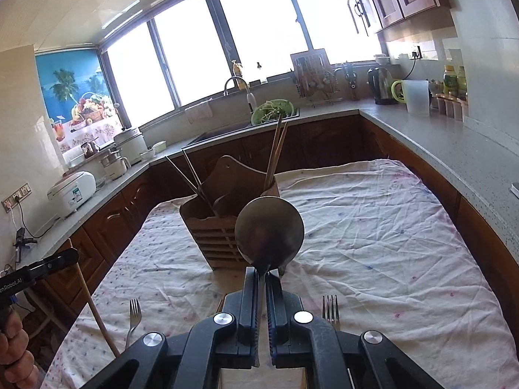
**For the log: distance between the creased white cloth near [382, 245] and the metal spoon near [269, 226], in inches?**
Roughly 11.9 inches.

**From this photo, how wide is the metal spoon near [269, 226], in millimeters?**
roughly 35 millimeters

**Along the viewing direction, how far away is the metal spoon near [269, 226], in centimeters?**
Roughly 11.0 centimeters from the viewpoint.

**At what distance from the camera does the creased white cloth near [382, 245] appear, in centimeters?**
Its depth is about 33.4 centimeters.

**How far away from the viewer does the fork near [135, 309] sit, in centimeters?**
Approximately 35.9 centimeters.

